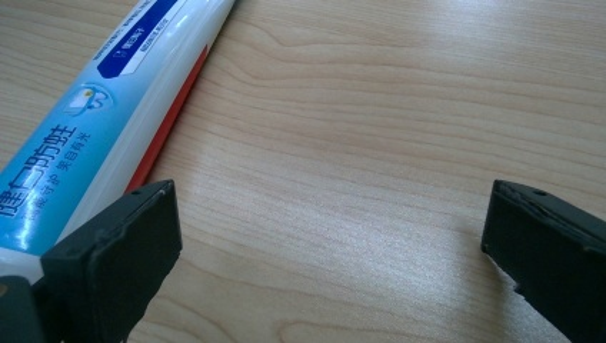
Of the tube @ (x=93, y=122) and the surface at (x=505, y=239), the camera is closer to the surface at (x=505, y=239).
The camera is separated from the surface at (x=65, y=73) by 17.1 cm.
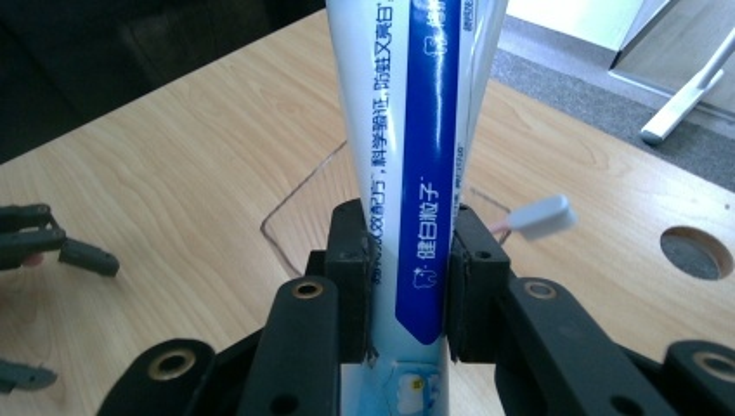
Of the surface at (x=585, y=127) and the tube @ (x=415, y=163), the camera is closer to the tube @ (x=415, y=163).
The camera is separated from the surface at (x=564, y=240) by 31.3 cm.
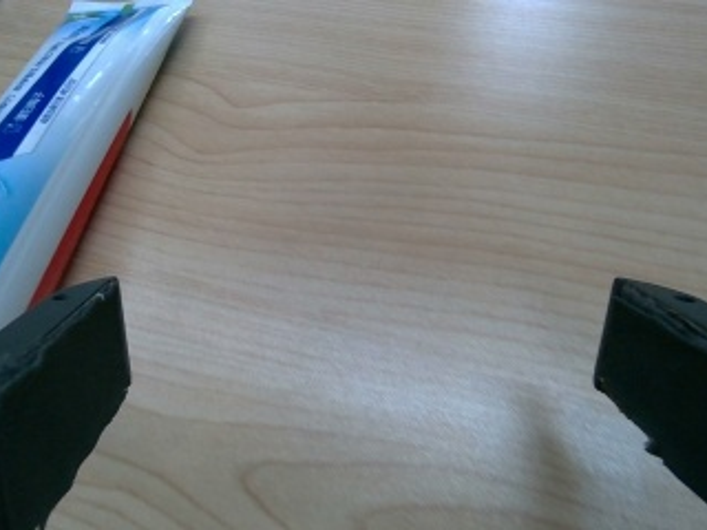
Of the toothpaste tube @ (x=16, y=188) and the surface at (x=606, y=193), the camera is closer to the toothpaste tube @ (x=16, y=188).
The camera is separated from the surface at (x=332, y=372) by 12.4 cm.
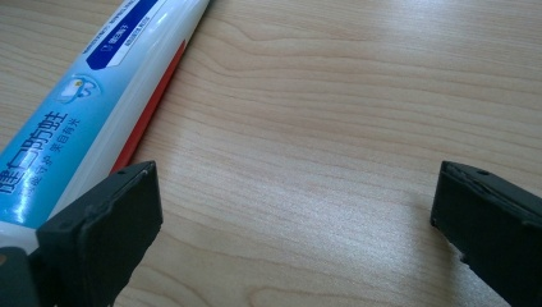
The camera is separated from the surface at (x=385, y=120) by 12.2 cm.
